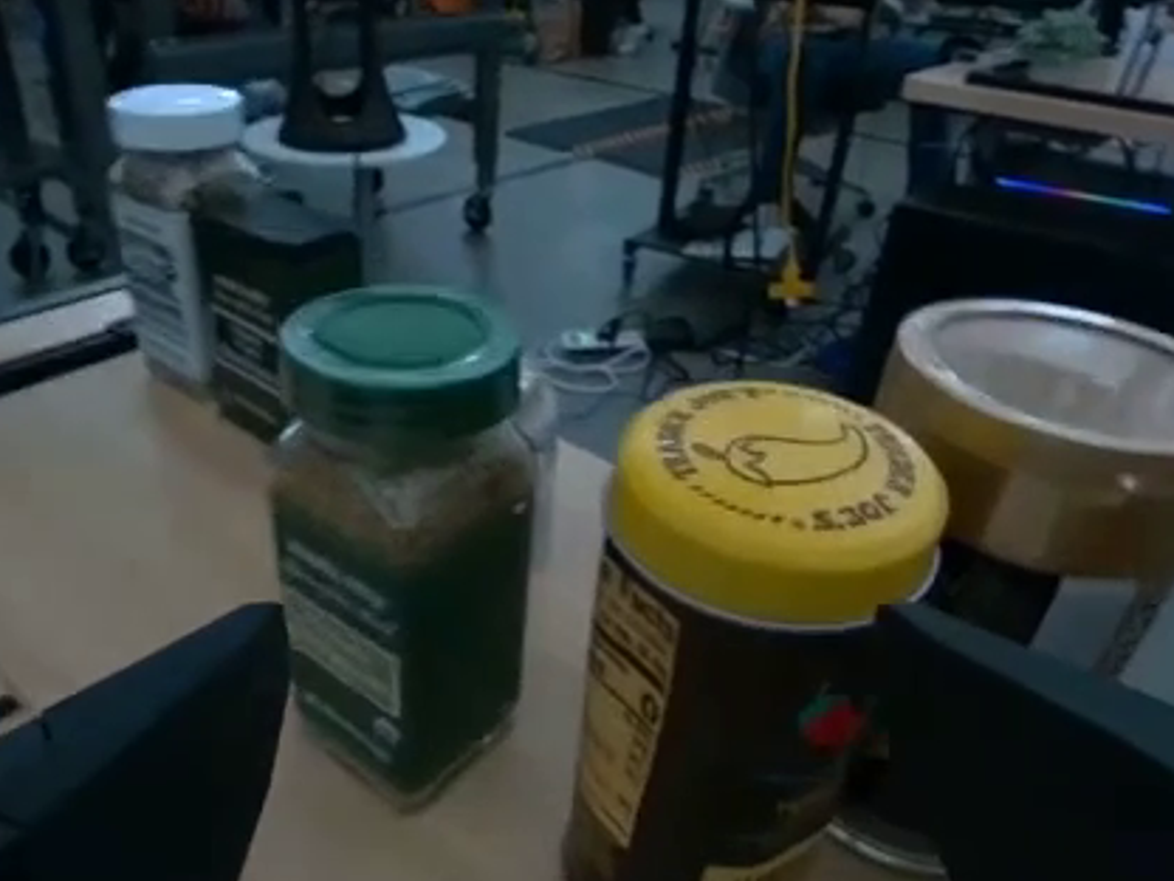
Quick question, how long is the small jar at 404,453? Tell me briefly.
Probably 0.115 meters.
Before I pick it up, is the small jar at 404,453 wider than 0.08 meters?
No.
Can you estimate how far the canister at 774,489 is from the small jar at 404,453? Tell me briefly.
Just about 0.067 meters.
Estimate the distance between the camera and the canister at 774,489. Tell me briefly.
Depth: 0.129 meters.
